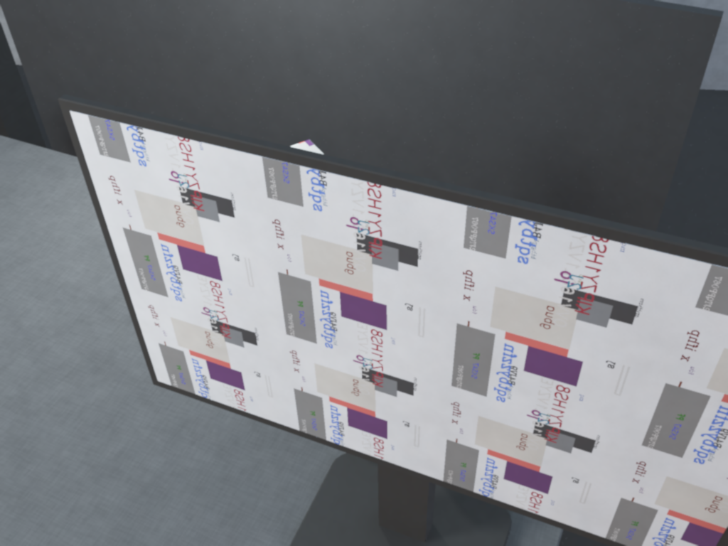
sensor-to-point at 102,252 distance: 49 inches.
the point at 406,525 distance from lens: 34 inches.
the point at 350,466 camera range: 37 inches.
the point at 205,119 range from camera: 67 inches.
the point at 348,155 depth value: 63 inches.
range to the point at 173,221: 26 inches.
